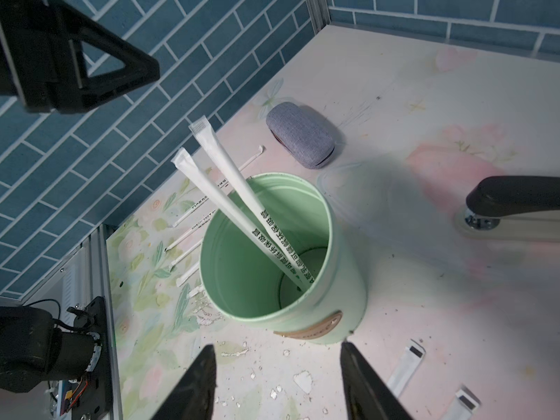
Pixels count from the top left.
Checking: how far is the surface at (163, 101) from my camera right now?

That's 51.7 centimeters.

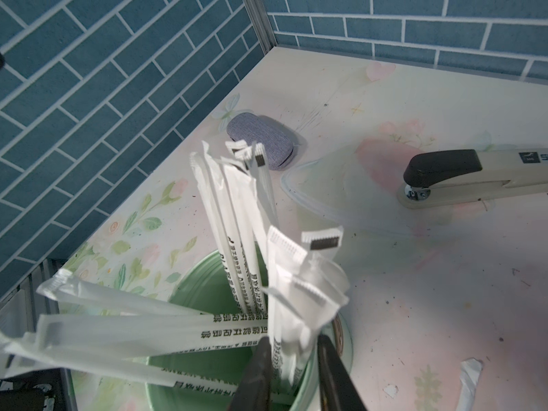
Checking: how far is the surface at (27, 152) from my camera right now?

That's 44.9 centimeters.

